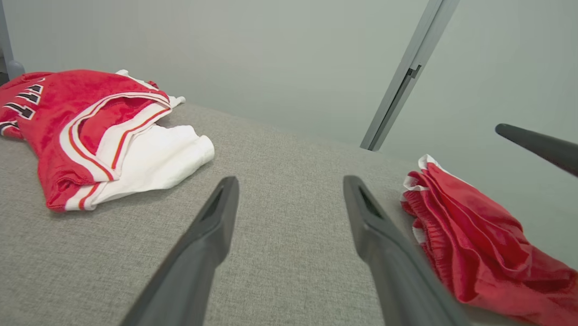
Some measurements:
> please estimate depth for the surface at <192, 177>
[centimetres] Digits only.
27.4
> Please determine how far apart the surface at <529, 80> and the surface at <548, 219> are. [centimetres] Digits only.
44.6
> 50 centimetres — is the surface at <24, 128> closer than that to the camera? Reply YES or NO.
YES.
